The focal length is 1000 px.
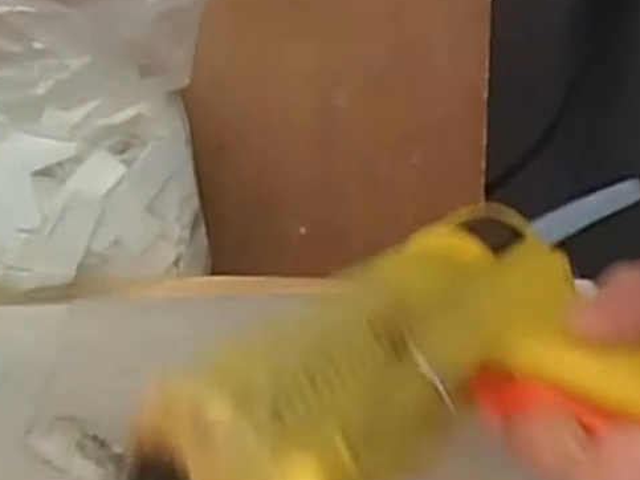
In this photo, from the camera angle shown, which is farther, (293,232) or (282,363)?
(293,232)

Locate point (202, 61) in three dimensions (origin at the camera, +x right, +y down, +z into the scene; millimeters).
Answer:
(-63, -95, 524)

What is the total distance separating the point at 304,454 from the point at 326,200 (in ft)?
1.26

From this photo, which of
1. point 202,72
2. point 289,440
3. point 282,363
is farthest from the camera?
point 202,72

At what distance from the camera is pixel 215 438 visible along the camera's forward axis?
8.37 inches

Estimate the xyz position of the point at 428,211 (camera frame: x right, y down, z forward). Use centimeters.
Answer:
(6.6, -1.8, 60.7)

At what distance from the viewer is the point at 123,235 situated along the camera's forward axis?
0.49 metres

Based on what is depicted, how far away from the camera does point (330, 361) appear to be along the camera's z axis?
0.24 meters

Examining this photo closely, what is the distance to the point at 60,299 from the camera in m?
0.49

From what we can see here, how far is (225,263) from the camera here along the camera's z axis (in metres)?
0.60

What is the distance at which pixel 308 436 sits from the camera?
0.22 metres

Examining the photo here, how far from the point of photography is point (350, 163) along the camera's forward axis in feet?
1.91

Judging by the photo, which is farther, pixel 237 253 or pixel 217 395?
pixel 237 253

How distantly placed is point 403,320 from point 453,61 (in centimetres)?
31.7

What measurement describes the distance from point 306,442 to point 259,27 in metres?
0.34

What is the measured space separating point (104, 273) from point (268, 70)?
0.14m

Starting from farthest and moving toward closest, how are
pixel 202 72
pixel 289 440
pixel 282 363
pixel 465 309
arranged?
1. pixel 202 72
2. pixel 465 309
3. pixel 282 363
4. pixel 289 440

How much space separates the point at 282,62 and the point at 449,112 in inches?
4.13

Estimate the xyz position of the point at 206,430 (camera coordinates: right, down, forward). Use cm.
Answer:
(-2.4, 3.9, 21.3)

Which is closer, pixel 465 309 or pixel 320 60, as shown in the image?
pixel 465 309

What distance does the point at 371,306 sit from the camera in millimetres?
264

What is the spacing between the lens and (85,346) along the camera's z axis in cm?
45.2

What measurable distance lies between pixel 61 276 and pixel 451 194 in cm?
24.0
